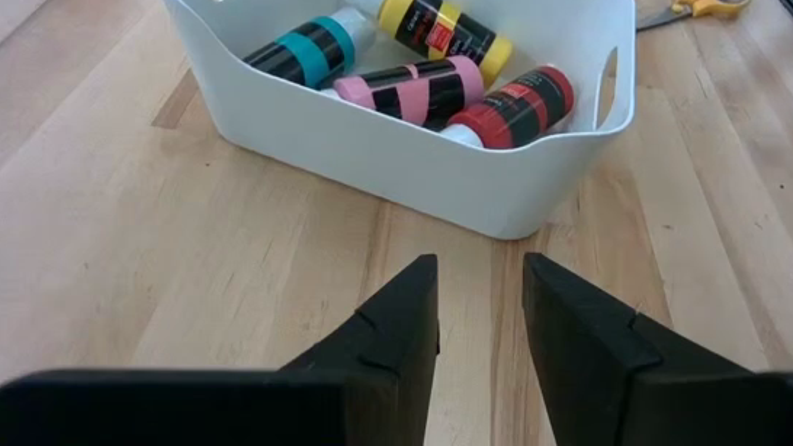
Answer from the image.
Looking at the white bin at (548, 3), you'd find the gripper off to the left in this shot.
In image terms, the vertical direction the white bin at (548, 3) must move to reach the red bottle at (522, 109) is down.
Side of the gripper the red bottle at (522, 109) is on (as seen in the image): right
